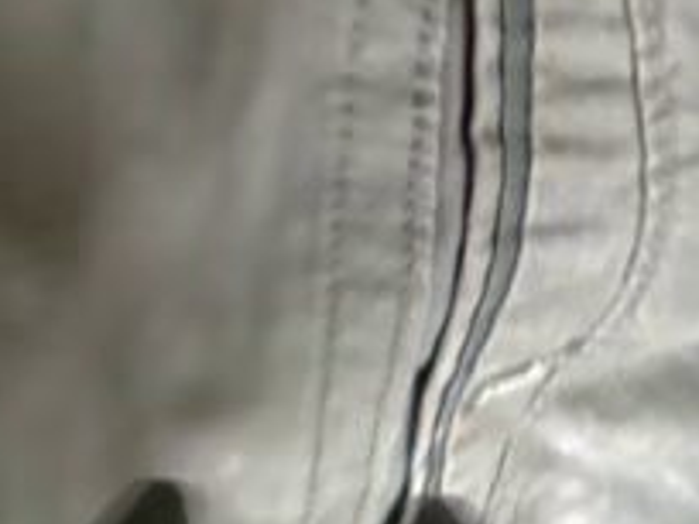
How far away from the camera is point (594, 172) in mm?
159

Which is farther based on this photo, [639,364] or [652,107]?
[639,364]

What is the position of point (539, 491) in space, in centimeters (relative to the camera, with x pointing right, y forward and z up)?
(3.2, 19.4, -3.8)

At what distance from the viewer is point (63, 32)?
0.132 metres

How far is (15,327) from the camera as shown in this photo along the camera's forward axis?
157mm

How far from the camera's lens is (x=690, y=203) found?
16.6cm

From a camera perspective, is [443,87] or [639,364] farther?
[639,364]

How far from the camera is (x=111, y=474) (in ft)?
0.575

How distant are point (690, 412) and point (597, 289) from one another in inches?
1.43

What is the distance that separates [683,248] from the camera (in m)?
0.171

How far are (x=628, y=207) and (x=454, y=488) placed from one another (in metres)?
0.056

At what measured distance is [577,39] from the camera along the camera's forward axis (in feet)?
0.483

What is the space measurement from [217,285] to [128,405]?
0.082 ft

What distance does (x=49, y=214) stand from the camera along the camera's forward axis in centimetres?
14.7

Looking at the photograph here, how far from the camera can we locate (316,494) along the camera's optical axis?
18.4 cm

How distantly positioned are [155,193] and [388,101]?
3.4 cm

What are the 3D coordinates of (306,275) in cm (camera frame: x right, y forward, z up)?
(-0.6, 16.1, -0.2)

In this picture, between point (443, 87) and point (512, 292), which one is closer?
point (443, 87)

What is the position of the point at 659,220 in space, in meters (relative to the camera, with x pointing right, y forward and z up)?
(0.046, 0.166, 0.006)

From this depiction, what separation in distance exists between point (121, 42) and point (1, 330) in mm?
48

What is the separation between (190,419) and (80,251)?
3.5 centimetres
